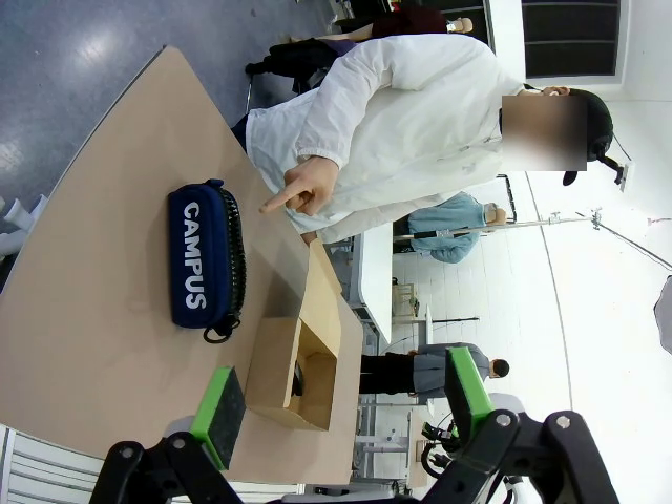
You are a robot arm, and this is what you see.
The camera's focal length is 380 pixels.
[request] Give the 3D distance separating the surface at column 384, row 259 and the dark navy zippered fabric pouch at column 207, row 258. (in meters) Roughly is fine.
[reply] 1.5 meters
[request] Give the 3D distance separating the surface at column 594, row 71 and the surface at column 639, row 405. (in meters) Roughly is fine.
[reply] 4.5 meters
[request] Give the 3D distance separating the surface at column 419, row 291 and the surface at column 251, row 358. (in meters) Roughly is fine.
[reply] 4.2 meters
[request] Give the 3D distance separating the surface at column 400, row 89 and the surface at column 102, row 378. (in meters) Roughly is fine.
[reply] 0.8 meters
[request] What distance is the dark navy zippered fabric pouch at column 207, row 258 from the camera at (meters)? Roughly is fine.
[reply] 0.5 meters
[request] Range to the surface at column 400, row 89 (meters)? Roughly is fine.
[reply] 0.8 meters
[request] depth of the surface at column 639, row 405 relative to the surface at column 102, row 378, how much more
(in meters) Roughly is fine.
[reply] 2.8 meters
